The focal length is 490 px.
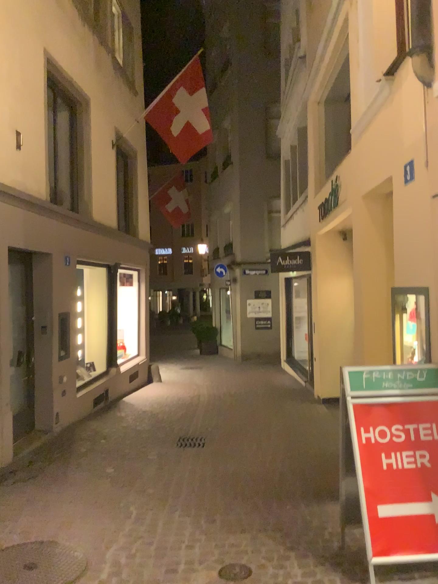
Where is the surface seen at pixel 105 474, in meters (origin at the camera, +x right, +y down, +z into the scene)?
(-1.09, 1.82, 4.69)

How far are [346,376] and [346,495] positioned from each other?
1.04 metres

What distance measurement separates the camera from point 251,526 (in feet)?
11.3

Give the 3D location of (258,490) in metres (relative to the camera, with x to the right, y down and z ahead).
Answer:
(0.34, 1.77, 4.19)

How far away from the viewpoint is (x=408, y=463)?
2875 mm

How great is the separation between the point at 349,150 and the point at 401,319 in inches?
74.7

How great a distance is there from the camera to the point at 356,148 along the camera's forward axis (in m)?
4.82

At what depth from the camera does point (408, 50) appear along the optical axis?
3.19 meters

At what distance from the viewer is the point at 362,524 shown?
2742 mm

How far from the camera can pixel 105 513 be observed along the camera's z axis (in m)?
3.73

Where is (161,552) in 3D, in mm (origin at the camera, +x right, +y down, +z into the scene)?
(-354, 1680, 3064)

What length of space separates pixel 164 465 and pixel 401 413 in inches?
111

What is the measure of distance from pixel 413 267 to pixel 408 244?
18 cm

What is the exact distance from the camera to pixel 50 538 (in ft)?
10.8

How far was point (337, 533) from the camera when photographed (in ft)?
10.5

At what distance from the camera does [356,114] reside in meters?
4.57
